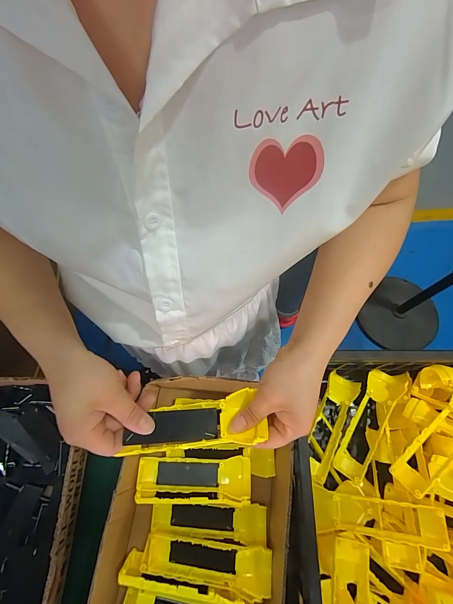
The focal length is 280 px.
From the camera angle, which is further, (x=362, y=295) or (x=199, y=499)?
(x=199, y=499)

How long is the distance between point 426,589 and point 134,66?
589mm

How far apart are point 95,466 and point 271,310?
1.219ft

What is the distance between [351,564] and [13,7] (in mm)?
580

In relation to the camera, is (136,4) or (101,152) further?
(101,152)

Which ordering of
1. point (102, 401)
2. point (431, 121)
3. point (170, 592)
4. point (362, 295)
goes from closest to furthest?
point (431, 121) → point (102, 401) → point (362, 295) → point (170, 592)

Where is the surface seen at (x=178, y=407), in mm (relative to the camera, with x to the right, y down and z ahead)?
(-52, 114, 304)

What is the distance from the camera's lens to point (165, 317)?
254 millimetres

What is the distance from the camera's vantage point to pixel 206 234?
212 mm

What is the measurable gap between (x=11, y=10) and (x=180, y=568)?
55.7cm

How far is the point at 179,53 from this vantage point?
13.4 centimetres

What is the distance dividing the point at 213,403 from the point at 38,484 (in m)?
0.346

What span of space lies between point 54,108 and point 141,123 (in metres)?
0.059

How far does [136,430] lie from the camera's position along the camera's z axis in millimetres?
274

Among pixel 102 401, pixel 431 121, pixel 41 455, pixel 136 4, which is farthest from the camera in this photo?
pixel 41 455

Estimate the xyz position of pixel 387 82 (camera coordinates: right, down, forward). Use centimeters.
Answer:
(9.3, -12.6, 16.2)

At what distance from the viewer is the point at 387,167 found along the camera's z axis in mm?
187

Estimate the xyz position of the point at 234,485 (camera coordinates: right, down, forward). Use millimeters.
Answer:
(12, 267, 412)

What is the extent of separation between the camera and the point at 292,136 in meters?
0.179

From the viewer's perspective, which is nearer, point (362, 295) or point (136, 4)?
point (136, 4)

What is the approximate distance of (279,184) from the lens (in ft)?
0.637

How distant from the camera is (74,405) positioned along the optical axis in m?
0.245

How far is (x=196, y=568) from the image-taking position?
15.09 inches
